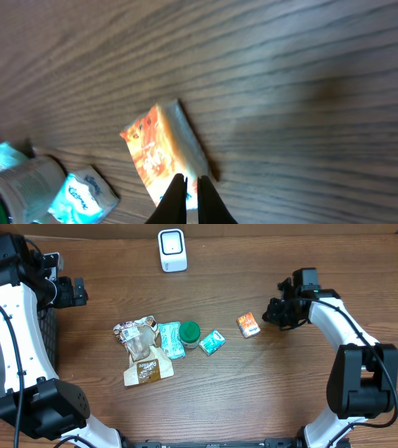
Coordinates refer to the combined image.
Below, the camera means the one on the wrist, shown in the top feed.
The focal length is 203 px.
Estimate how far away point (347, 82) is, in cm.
10.9
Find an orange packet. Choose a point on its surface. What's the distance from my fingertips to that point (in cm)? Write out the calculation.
Where the fingertips would meet: at (196, 185), depth ≈ 9.5 cm
Orange packet: at (163, 152), depth ≈ 13.6 cm
Forward = object depth - fingertip depth = 13.6 - 9.5 = 4.1 cm
Right of the fingertips ≈ -2.3 cm
Down from the fingertips ≈ -0.7 cm
Straight-line distance = √(forward² + right² + down²) = √(4.1² + (-2.3)² + (-0.7)²) = 4.8 cm
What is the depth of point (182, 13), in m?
0.14
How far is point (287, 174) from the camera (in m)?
0.13
